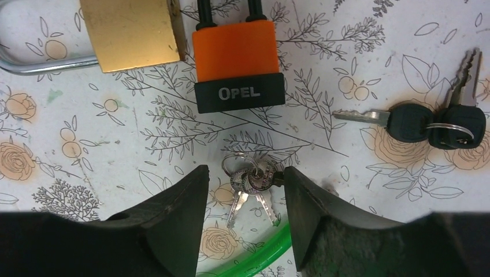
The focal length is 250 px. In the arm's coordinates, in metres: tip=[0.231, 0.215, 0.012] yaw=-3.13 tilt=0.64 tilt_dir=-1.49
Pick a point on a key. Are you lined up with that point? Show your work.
Key: at (405, 121)
Where the gripper would land if it went straight down: (246, 167)
Gap right in the picture ≈ 0.090 m
Gap up in the picture ≈ 0.030 m
Picture right, in the arm's axes = (cos(yaw), sin(yaw)) = (cos(-3.13), sin(-3.13)) = (-1.000, -0.012)
Picture up, in the arm's axes = (-sin(yaw), cos(yaw)) = (0.012, -1.000)
Move = gap right × picture right + gap up × picture up = 0.090 × (-1.000, -0.012) + 0.030 × (0.012, -1.000) = (-0.090, -0.031) m
New position = tip + move = (0.231, 0.215) + (-0.090, -0.031) = (0.141, 0.184) m
Distance to move = √((-0.090)² + (-0.031)²) = 0.095 m
Lined up (within 0.02 m)? 0.095 ≥ 0.02, so no
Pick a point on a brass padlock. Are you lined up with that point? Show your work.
Brass padlock: at (135, 27)
Where the gripper would land if it went straight down: (246, 167)
Gap right in the picture ≈ -0.054 m
Gap up in the picture ≈ 0.079 m
Picture right, in the arm's axes = (cos(yaw), sin(yaw)) = (cos(-3.13), sin(-3.13)) = (-1.000, -0.012)
Picture up, in the arm's axes = (-sin(yaw), cos(yaw)) = (0.012, -1.000)
Move = gap right × picture right + gap up × picture up = -0.054 × (-1.000, -0.012) + 0.079 × (0.012, -1.000) = (0.055, -0.078) m
New position = tip + move = (0.231, 0.215) + (0.055, -0.078) = (0.286, 0.137) m
Distance to move = √(0.055² + (-0.078)²) = 0.095 m
Lined up (within 0.02 m)? 0.095 ≥ 0.02, so no
